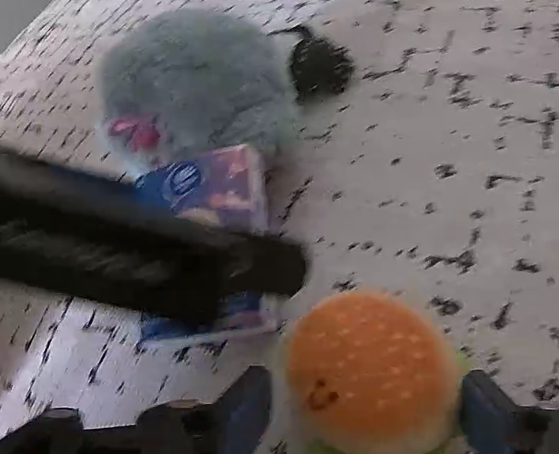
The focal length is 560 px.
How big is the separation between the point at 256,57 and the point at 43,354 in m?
0.175

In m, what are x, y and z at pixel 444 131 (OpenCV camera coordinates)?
(0.074, -0.044, 0.244)

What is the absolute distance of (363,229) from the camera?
0.224 metres

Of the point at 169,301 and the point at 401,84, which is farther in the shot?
the point at 401,84

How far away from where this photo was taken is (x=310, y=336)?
13.0 cm

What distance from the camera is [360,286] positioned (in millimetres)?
208

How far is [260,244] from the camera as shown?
16.4 cm

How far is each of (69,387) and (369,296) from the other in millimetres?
164

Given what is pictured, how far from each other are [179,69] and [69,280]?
0.138 m

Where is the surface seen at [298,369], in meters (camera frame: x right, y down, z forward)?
(0.004, 0.033, 0.126)

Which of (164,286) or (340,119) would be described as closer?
(164,286)

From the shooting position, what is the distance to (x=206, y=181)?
21.7 cm

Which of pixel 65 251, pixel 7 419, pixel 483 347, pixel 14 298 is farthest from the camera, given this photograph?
pixel 14 298

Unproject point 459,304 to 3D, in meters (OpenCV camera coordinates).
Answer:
(0.063, 0.028, 0.189)

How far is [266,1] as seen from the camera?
0.408m

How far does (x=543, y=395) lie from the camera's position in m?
0.160

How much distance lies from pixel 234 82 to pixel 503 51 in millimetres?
144

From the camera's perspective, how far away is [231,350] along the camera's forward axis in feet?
0.694

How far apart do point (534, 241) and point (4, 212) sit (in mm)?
177

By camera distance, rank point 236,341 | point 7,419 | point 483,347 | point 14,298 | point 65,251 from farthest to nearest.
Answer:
1. point 14,298
2. point 7,419
3. point 236,341
4. point 483,347
5. point 65,251

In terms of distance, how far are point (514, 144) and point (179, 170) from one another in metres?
0.142

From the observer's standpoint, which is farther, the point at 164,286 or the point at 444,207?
the point at 444,207

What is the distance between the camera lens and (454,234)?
209mm
